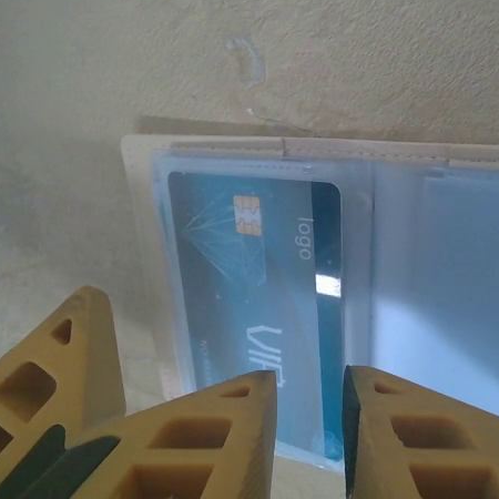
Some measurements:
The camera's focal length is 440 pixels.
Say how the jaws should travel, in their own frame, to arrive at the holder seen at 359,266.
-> 1.2 centimetres to the right, 1.3 centimetres up, 2.9 centimetres forward
